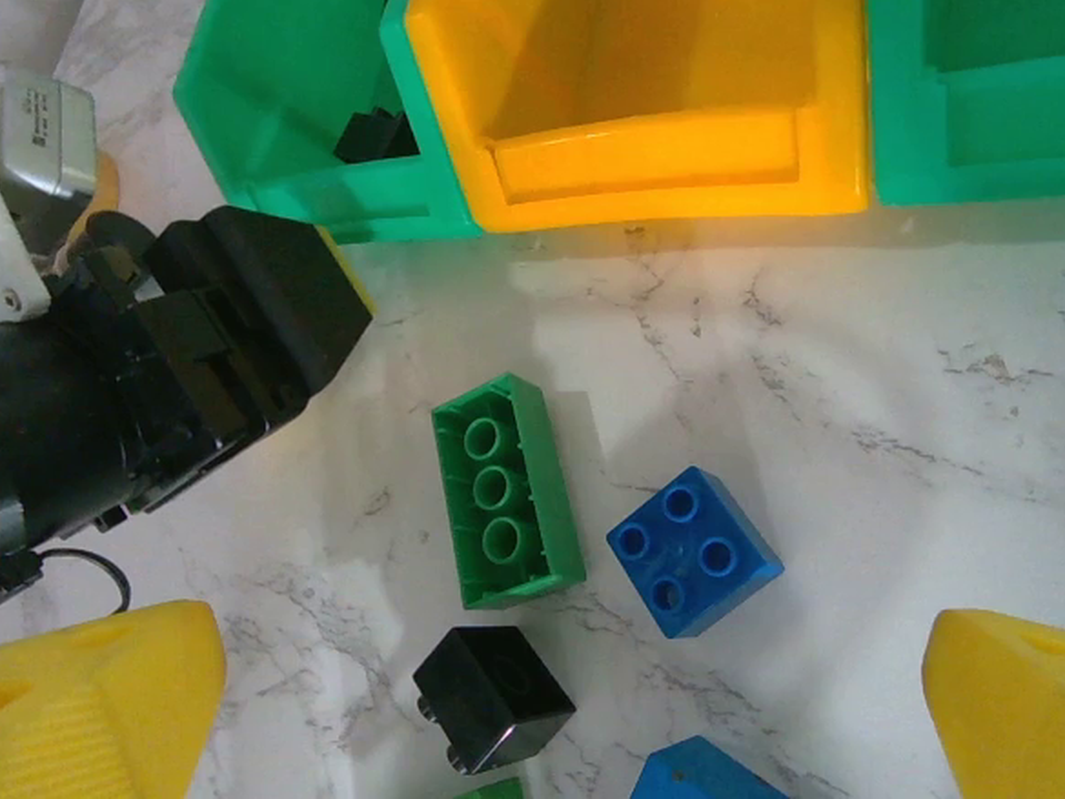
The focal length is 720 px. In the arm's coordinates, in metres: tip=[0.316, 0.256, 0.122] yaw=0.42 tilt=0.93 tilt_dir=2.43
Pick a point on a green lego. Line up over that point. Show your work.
Green lego: at (510, 517)
Spot straight below the gripper: (788, 650)
Error right in the image ≈ -0.070 m
Error up in the image ≈ 0.035 m
Image right, in the arm's axes = (cos(yaw), sin(yaw)) = (cos(0.42), sin(0.42)) = (0.913, 0.408)
Image up, in the arm's axes = (-sin(yaw), cos(yaw)) = (-0.408, 0.913)
Move = error right × image right + error up × image up = -0.070 × (0.913, 0.408) + 0.035 × (-0.408, 0.913) = (-0.078, 0.003) m
Target = tip + move = (0.316, 0.256) + (-0.078, 0.003) = (0.238, 0.259) m
Length of the move = √((-0.078)² + 0.003²) = 0.078 m
Lined up to begin with (within 0.02 m)? 0.078 ≥ 0.02, so no
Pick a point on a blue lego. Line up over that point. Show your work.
Blue lego: at (689, 548)
Spot straight below the gripper: (788, 650)
Error right in the image ≈ -0.017 m
Error up in the image ≈ 0.024 m
Image right, in the arm's axes = (cos(yaw), sin(yaw)) = (cos(0.42), sin(0.42)) = (0.913, 0.408)
Image up, in the arm's axes = (-sin(yaw), cos(yaw)) = (-0.408, 0.913)
Move = error right × image right + error up × image up = -0.017 × (0.913, 0.408) + 0.024 × (-0.408, 0.913) = (-0.025, 0.015) m
Target = tip + move = (0.316, 0.256) + (-0.025, 0.015) = (0.291, 0.271) m
Length of the move = √((-0.025)² + 0.015²) = 0.029 m
Lined up to begin with (within 0.02 m)? 0.029 ≥ 0.02, so no
